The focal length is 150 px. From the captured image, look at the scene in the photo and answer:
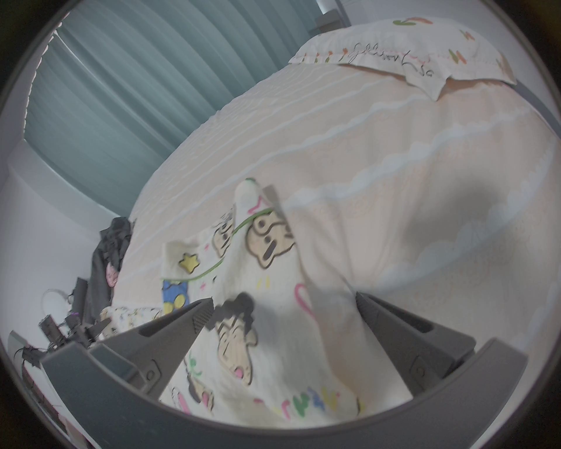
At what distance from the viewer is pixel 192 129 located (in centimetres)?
108.9

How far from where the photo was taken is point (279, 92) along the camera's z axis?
31.7 cm

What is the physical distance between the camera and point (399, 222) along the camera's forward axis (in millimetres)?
74

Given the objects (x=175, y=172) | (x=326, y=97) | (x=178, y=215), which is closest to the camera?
(x=326, y=97)

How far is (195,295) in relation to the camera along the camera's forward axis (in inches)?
4.55

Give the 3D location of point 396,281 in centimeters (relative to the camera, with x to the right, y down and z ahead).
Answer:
(5.9, 2.9, 6.2)

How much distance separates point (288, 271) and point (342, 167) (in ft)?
0.294

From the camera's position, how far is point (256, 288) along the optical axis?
3.54 inches

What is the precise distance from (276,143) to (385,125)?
126 mm

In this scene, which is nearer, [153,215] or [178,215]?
[178,215]

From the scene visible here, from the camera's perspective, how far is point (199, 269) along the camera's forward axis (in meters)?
0.127

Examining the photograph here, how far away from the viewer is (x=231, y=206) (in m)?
0.159

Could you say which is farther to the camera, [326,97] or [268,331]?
[326,97]

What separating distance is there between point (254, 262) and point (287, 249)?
0.081ft

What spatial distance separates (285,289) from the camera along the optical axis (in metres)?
0.080

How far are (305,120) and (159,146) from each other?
1649 mm

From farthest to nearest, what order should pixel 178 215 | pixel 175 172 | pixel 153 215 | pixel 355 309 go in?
pixel 175 172 → pixel 153 215 → pixel 178 215 → pixel 355 309

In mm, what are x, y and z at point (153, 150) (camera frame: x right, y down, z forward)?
(-1258, -741, 1124)

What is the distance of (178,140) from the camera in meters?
1.130

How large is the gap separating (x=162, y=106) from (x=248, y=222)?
5.069ft

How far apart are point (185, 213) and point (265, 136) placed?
0.175 meters

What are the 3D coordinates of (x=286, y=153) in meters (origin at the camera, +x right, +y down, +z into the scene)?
(0.007, -0.078, 0.156)

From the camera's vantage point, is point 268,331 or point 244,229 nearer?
point 268,331
